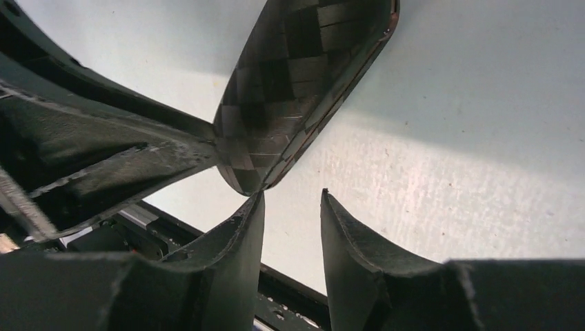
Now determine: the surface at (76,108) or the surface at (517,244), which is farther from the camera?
The surface at (517,244).

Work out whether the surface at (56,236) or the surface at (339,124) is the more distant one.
The surface at (339,124).

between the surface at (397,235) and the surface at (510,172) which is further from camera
The surface at (397,235).

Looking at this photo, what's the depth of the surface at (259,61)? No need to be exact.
0.16 meters.

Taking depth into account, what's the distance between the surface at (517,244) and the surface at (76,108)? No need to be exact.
0.22 meters.

